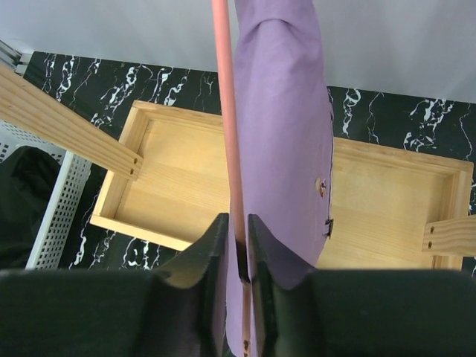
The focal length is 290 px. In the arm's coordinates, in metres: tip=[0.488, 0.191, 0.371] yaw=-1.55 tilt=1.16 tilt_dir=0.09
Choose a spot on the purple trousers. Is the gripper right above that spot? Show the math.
Purple trousers: at (283, 107)
Where the gripper would land: (273, 252)
Offset right in the image ≈ 0.026 m
Offset up in the image ≈ 0.066 m
Image right, in the arm's axes = (cos(yaw), sin(yaw)) = (cos(-1.55), sin(-1.55)) = (0.021, -1.000)
Image up, in the arm's axes = (-sin(yaw), cos(yaw)) = (1.000, 0.021)
Move = offset right * image right + offset up * image up = 0.026 * (0.021, -1.000) + 0.066 * (1.000, 0.021) = (0.067, -0.025) m
Goal = tip + move = (0.488, 0.191) + (0.067, -0.025) = (0.555, 0.166) m
Length of the move = sqrt(0.067^2 + (-0.025)^2) = 0.072 m
Lined up (within 0.02 m)? 0.072 >= 0.02, so no
